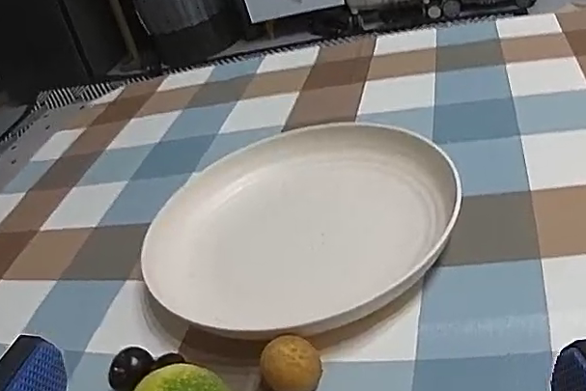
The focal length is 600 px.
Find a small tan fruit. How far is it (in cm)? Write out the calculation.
Position in the image: (289, 363)
Opposite edges: (261, 366), (321, 366)
Span in the image = 321 - 261 = 60 px
Actual span ≈ 2.8 cm
Distance = focal length · actual span / span in the image = 600 · 2.8 / 60 = 28.0 cm
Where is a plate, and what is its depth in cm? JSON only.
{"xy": [320, 224], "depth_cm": 37.4}
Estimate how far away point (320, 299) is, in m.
0.317
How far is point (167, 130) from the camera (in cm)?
57.2
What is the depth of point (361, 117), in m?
0.490
